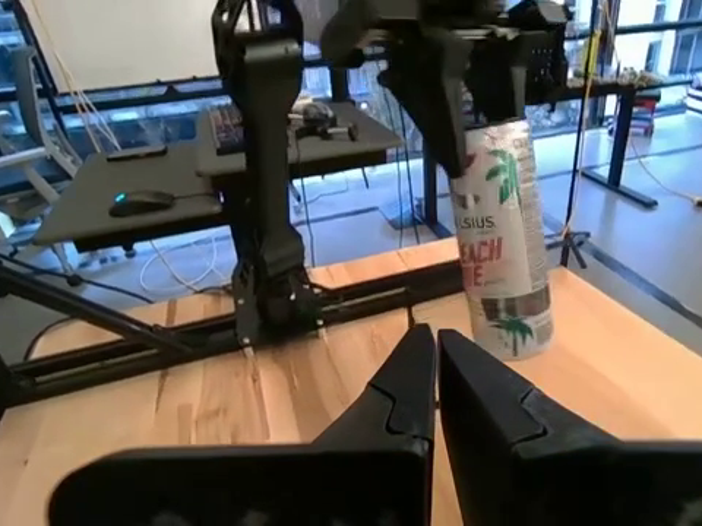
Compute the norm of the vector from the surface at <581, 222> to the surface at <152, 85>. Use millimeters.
Approx. 2777 mm.

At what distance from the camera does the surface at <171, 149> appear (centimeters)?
Approx. 144.2 cm.

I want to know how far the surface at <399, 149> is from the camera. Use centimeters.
Approx. 110.3 cm.

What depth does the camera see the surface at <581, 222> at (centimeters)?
Approx. 271.1 cm.

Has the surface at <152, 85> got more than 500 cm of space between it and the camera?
No.

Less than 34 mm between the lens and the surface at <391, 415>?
No.

